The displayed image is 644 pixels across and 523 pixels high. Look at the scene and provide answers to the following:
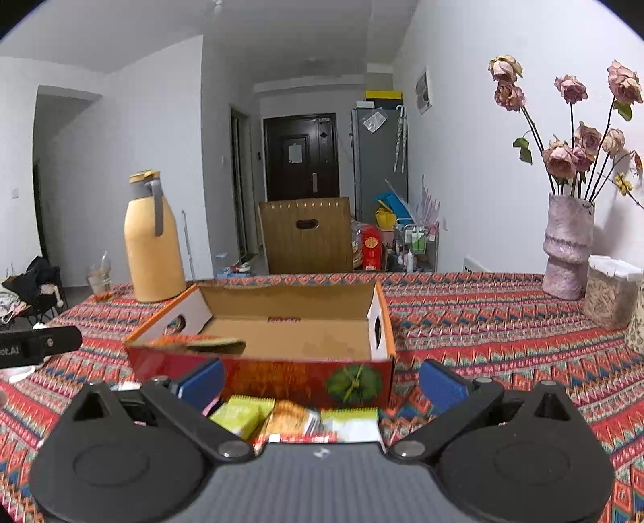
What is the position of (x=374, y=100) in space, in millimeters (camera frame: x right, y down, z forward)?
(541, -2012, 2695)

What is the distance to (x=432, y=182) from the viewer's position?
204.3 centimetres

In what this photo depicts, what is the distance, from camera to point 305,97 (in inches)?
157.73

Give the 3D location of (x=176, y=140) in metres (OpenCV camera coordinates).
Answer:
(-1.423, -1.451, 2.385)

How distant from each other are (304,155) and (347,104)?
1.102 m

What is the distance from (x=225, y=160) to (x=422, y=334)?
10.690 feet

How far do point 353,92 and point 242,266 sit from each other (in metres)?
3.221

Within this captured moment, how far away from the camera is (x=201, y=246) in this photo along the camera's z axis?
276.3 cm

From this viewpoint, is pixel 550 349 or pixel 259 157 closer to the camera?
pixel 550 349

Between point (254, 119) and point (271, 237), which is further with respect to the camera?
point (254, 119)

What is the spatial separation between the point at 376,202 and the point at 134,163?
8.505 feet

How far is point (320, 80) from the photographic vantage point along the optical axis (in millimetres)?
3743

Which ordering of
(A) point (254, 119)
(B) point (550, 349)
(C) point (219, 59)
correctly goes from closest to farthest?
(B) point (550, 349) → (C) point (219, 59) → (A) point (254, 119)

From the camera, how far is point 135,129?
232.0 cm

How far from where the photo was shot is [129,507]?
3.2cm

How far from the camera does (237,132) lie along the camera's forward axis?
3421 mm

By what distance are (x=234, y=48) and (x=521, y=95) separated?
11.343 feet

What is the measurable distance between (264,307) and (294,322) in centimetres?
6.0

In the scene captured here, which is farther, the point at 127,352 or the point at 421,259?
the point at 421,259

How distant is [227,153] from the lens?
3.069 meters

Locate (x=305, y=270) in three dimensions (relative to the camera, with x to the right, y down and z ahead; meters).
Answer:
(-0.075, -0.083, 1.254)

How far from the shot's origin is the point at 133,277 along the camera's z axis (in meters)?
0.624

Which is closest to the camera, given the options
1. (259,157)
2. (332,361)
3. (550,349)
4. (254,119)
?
(332,361)
